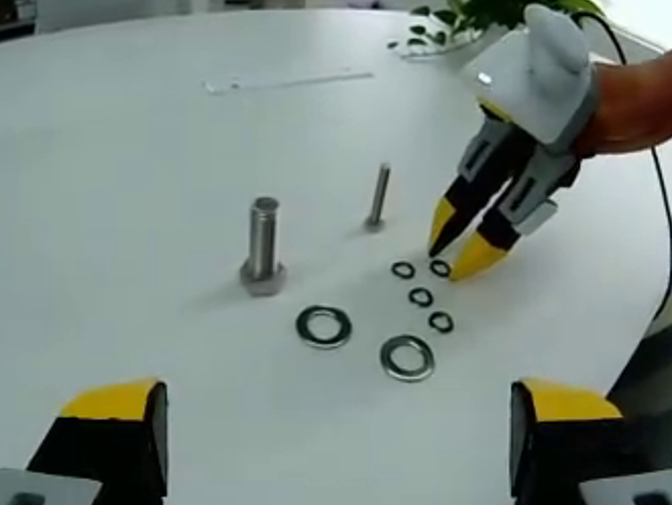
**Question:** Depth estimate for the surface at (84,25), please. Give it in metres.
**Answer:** ~0.847 metres

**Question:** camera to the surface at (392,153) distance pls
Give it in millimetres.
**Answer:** ~487 millimetres

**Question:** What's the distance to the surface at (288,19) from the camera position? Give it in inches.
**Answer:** ~40.4 inches

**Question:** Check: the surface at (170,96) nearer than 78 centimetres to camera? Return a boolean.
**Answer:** true

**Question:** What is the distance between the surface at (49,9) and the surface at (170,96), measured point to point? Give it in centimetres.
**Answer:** ~65.7 centimetres

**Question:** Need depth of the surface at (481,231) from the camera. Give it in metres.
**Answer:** ~0.305 metres

